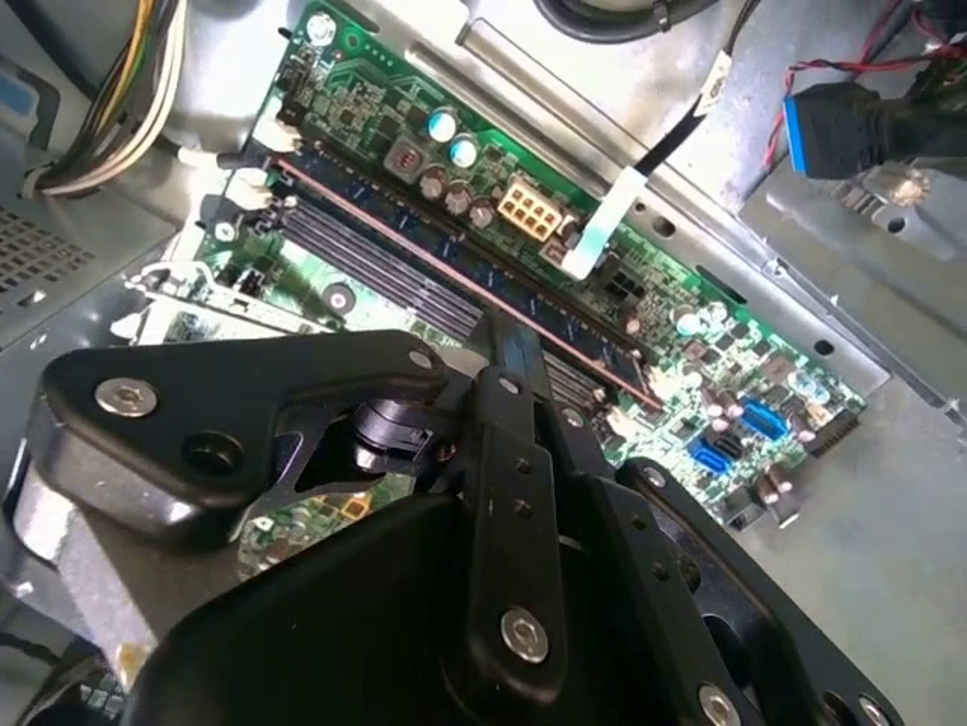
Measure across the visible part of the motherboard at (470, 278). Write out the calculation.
Real size ~ 23.2 cm
Edge pixels: (263, 176), (823, 452)
Size in pixels = sqrt((823 - 263)**2 + (452 - 176)**2) = 624 px
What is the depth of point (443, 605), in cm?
7.0
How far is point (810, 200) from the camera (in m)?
0.17
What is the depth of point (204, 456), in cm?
7.0
